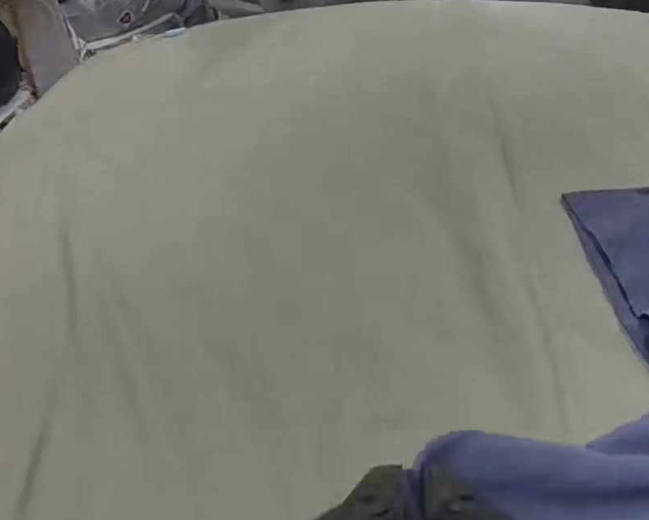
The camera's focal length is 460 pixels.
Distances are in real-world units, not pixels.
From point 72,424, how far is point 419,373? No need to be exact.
0.21 m
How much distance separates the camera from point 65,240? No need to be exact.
0.40 m
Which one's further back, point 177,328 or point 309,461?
Point 177,328
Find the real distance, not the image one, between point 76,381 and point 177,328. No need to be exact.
0.08 m
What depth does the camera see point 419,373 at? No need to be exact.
0.24 m
